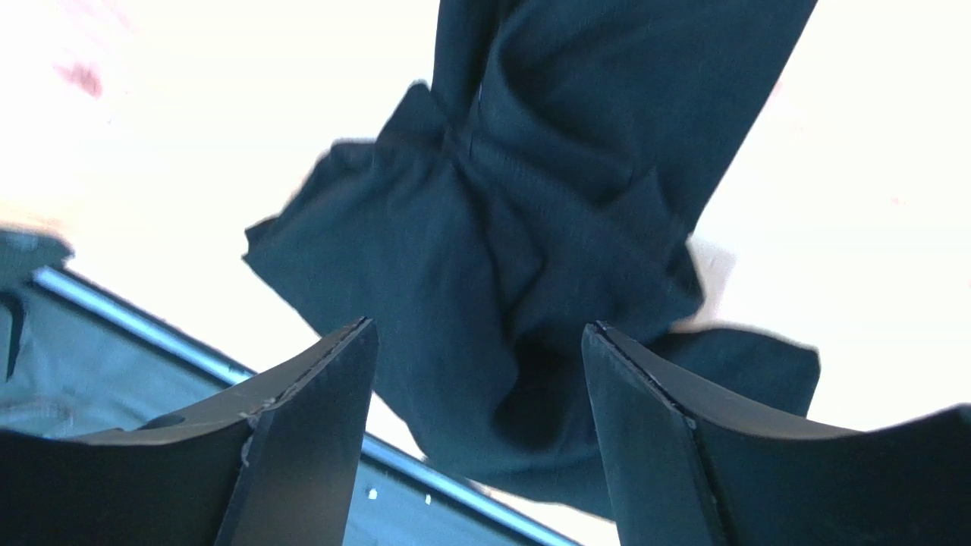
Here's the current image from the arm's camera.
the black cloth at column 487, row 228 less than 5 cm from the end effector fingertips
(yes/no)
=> no
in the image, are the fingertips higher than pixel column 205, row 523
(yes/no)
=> yes
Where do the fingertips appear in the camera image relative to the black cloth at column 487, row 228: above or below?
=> below
